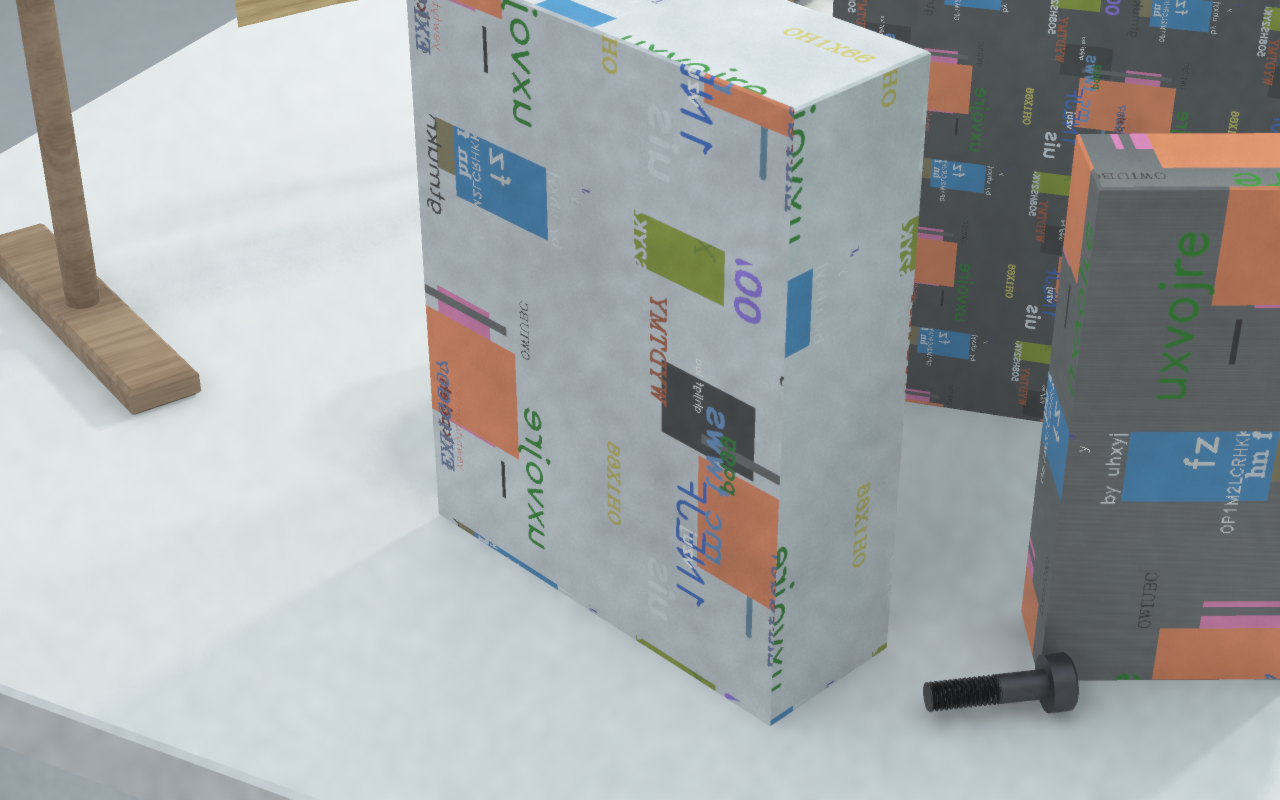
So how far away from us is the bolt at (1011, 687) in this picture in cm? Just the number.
68.6

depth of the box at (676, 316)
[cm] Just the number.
64.5

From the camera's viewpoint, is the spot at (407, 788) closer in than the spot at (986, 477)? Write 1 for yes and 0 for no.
1

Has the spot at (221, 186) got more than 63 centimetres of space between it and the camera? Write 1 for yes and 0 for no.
1

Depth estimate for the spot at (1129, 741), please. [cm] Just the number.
68.3

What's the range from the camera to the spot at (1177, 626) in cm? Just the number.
69.6

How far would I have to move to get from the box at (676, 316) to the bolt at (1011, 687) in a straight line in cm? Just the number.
16.4

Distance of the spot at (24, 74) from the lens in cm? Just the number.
317.4

